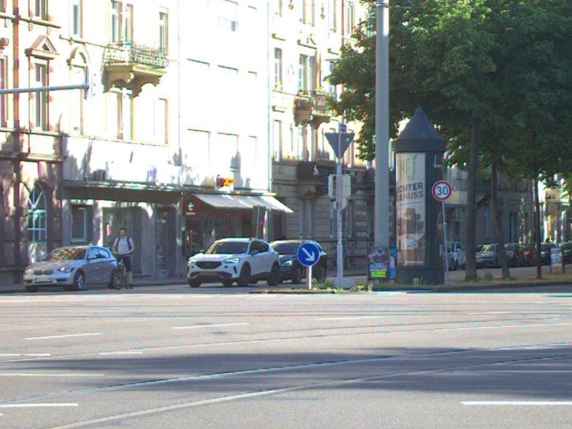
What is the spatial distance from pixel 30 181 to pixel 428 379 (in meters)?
55.5

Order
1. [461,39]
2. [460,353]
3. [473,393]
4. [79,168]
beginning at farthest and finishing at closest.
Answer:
[79,168] → [461,39] → [460,353] → [473,393]

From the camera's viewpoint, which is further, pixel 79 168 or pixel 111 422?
pixel 79 168

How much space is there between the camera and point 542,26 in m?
67.7

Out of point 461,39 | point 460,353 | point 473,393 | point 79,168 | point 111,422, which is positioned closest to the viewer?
point 111,422

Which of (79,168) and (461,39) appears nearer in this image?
(461,39)

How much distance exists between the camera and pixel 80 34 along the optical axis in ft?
253

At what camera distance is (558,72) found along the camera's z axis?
6870cm

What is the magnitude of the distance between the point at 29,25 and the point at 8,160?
490 cm

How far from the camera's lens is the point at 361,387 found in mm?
18239

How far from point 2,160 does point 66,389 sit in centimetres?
5437

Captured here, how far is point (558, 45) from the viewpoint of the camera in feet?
223

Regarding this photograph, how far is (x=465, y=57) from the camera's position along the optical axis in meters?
66.2

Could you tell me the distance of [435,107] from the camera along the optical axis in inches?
2770

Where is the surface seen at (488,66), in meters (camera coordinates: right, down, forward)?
(6.36, -4.63, 67.38)

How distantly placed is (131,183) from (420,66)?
44.5 ft

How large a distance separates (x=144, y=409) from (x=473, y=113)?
55177 mm

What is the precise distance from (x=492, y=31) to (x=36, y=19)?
55.9 ft

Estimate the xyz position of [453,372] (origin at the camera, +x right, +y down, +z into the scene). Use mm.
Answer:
(1575, 1470, 20070)

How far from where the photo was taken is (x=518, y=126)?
74446 millimetres

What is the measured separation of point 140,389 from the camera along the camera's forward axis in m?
18.2

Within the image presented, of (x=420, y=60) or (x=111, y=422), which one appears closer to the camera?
(x=111, y=422)

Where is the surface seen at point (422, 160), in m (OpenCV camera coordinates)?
(4.14, -1.64, 65.15)
